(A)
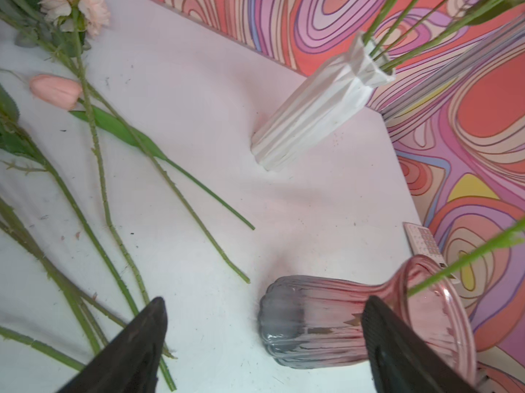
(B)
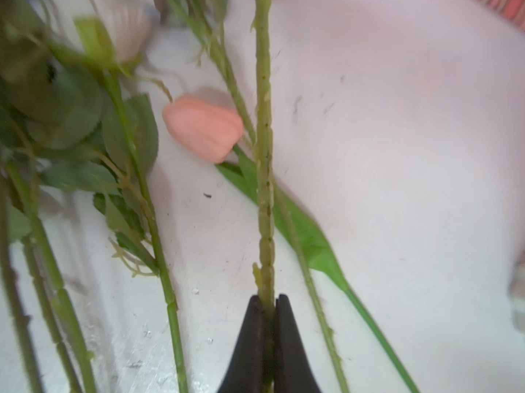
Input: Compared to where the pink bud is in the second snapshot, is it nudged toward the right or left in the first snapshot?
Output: Left.
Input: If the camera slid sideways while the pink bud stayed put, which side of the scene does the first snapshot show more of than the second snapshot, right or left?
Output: Right.
